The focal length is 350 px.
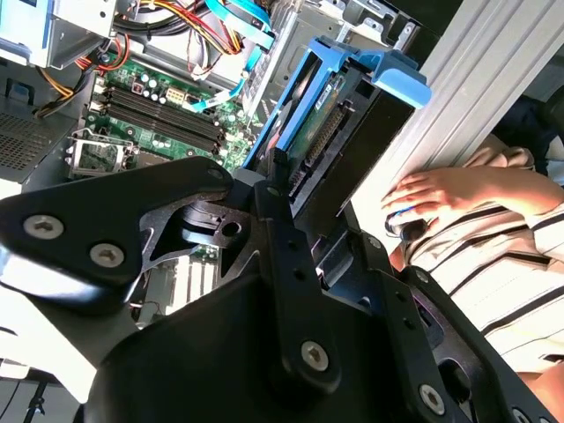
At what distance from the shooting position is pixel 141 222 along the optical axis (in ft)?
0.27

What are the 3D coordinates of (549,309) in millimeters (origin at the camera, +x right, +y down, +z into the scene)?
(451, 168, 579)

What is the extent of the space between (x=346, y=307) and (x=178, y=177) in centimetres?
5.9

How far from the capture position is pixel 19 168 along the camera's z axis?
301 millimetres

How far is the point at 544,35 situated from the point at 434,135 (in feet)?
0.57

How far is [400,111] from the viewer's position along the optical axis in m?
0.12

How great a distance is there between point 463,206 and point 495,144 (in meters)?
0.31

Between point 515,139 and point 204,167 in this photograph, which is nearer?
point 204,167

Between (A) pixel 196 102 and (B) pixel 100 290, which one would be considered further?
(A) pixel 196 102

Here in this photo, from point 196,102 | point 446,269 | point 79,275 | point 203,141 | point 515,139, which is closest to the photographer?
point 79,275

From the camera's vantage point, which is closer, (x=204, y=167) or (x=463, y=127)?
(x=204, y=167)

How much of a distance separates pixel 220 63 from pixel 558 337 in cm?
68.9

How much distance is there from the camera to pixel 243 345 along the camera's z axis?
0.223 feet

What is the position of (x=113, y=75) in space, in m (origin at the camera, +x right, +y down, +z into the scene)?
(-0.183, -0.147, 0.378)

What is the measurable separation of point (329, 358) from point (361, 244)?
0.06 m

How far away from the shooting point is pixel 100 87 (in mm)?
368

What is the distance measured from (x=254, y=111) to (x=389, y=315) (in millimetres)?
243

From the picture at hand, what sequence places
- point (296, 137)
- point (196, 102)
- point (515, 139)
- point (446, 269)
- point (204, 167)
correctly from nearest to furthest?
1. point (204, 167)
2. point (296, 137)
3. point (196, 102)
4. point (446, 269)
5. point (515, 139)

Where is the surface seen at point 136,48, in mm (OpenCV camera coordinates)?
(-155, -174, 371)

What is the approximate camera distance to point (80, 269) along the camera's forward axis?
0.06 metres

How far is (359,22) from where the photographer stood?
0.852 feet

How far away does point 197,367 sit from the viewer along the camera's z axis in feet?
0.20

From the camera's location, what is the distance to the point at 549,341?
0.59 m
